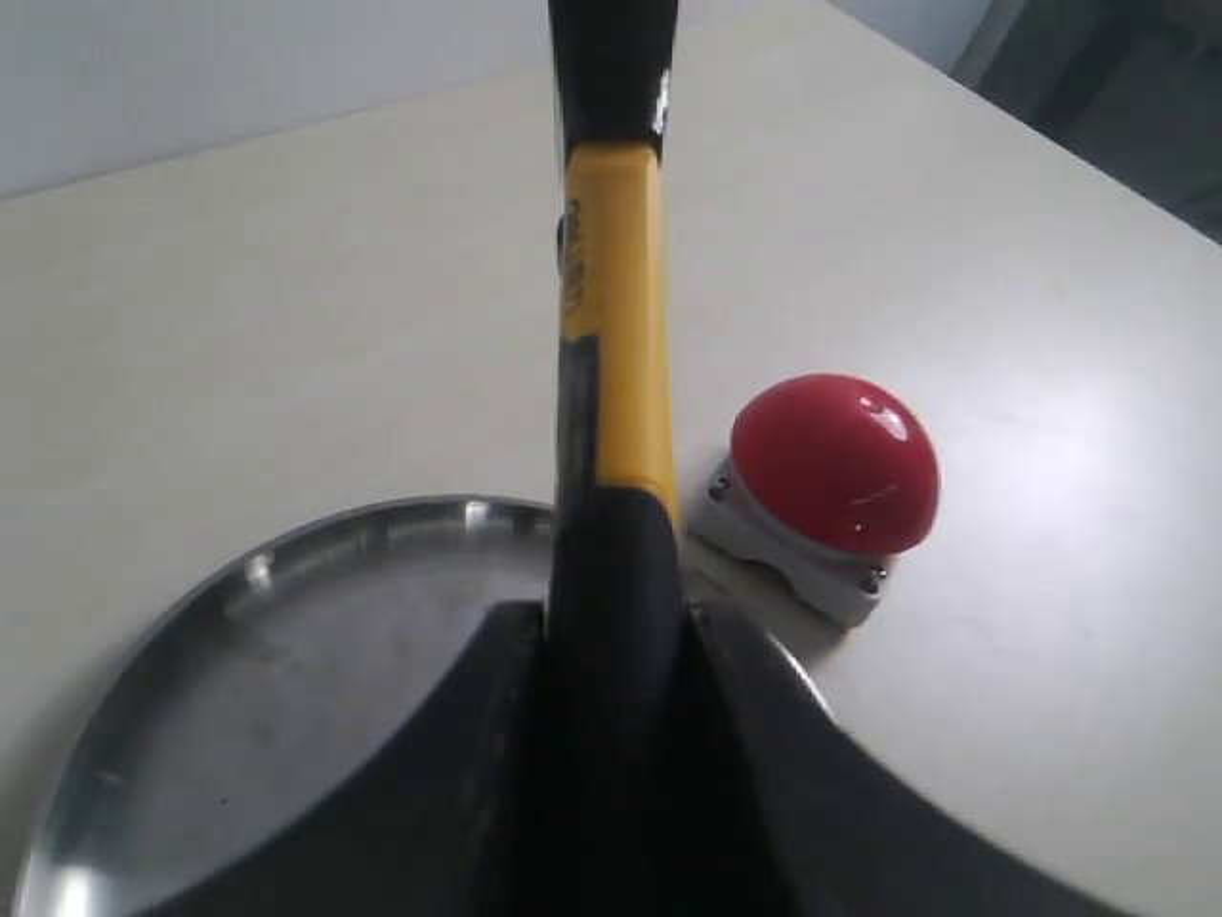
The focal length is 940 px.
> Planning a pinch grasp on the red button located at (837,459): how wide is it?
~7.9 cm
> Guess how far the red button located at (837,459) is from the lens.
~37.1 cm
